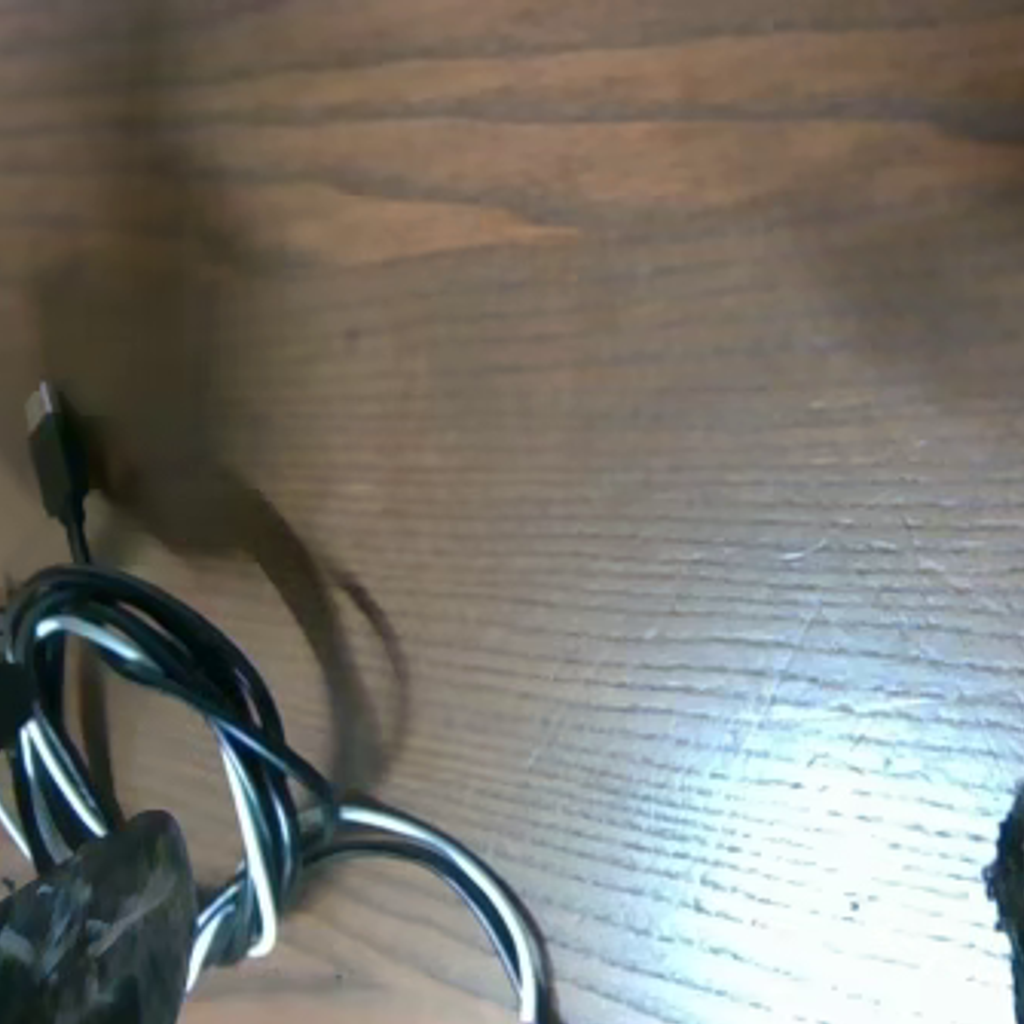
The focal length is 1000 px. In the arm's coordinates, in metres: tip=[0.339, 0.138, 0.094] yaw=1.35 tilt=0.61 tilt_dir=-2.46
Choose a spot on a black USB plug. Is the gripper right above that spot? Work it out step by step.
Black USB plug: at (59, 456)
Where the gripper would land: (839, 699)
Error right in the image: about -0.219 m
Error up in the image: about 0.048 m
Image right, in the arm's axes = (cos(yaw), sin(yaw)) = (cos(1.35), sin(1.35)) = (0.219, 0.976)
Image up, in the arm's axes = (-sin(yaw), cos(yaw)) = (-0.976, 0.219)
Move = error right * image right + error up * image up = -0.219 * (0.219, 0.976) + 0.048 * (-0.976, 0.219) = (-0.095, -0.203) m
Target = tip + move = (0.339, 0.138) + (-0.095, -0.203) = (0.244, -0.065) m
Distance to move = sqrt((-0.095)^2 + (-0.203)^2) = 0.224 m
Lined up (within 0.02 m)? 0.224 >= 0.02, so no
